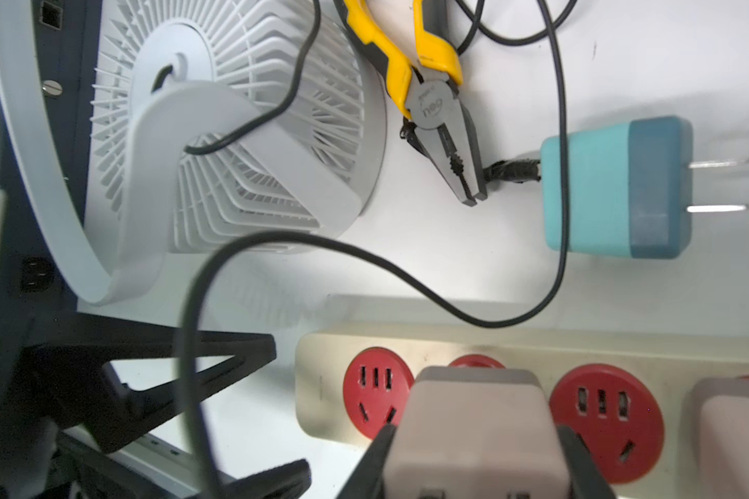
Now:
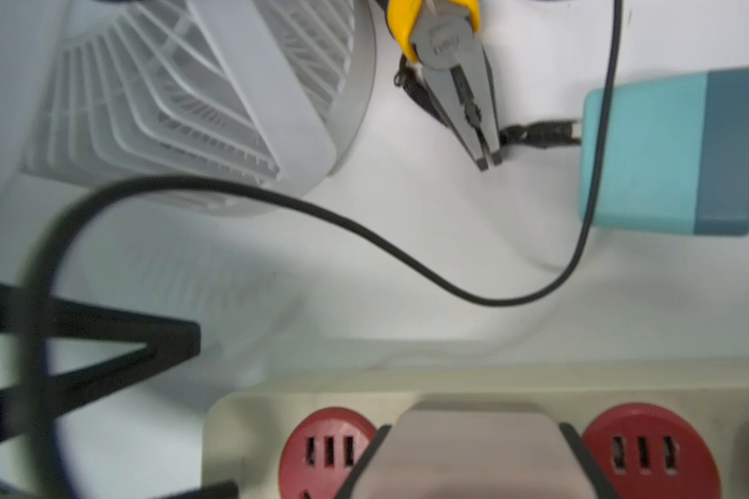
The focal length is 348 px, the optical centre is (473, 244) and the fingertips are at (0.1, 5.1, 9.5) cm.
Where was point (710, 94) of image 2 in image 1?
[631, 142]
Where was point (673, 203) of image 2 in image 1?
[612, 233]
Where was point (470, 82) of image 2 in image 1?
[453, 137]
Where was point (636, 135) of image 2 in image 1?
[579, 178]
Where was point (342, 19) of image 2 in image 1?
[353, 98]
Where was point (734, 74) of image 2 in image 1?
[650, 123]
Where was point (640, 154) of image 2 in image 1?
[584, 193]
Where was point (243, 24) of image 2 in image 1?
[278, 144]
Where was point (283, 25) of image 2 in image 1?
[308, 124]
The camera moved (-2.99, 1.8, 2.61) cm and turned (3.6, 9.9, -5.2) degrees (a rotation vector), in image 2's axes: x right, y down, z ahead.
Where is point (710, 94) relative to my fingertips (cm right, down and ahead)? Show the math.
Same point in image 1: (631, 142)
Lens distortion: small
With the camera's turn undone = (631, 142) rotated by (-3.6, -9.9, 5.2) degrees = (568, 182)
Disparity in x = 568 - 710 = -142 px
Pixels from centre = 568 - 473 = 95 px
Depth = (focal length × move right - pixels from centre × move ahead) / disparity = (348 × (-2.99) - 95 × 2.61) / (-142) = (-1040.52 - 247.95) / (-142) = -1288.47 / (-142) = 9.1 cm
Right of the camera ≈ 6.2 cm
Down from the camera ≈ -3.7 cm
From the fingertips = (right, down, depth) - fingertips = (6.2, -3.7, 9.1) - (0.1, 5.1, 9.5) = (6.1, -8.8, -0.4) cm
Between the fingers? no
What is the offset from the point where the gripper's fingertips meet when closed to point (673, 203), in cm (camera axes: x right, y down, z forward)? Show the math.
Same point in image 1: (612, 233)
Lens distortion: small
With the camera's turn undone = (612, 233) rotated by (-3.6, -9.9, 5.2) degrees = (546, 264)
Disparity in x = 546 - 673 = -127 px
Pixels from centre = 546 - 473 = 73 px
Depth = (focal length × move right - pixels from centre × move ahead) / disparity = (348 × (-2.99) - 73 × 2.61) / (-127) = (-1040.52 - 190.53) / (-127) = -1231.05 / (-127) = 9.7 cm
Right of the camera = (x - centre x) × depth / focal length = (673 - 473) × 9.7 / 348 = 5.6 cm
Down from the camera = (y - centre y) × depth / focal length = (203 - 244) × 9.7 / 348 = -1.1 cm
From the fingertips = (right, down, depth) - fingertips = (5.6, -1.1, 9.7) - (0.1, 5.1, 9.5) = (5.5, -6.2, 0.2) cm
Between the fingers? no
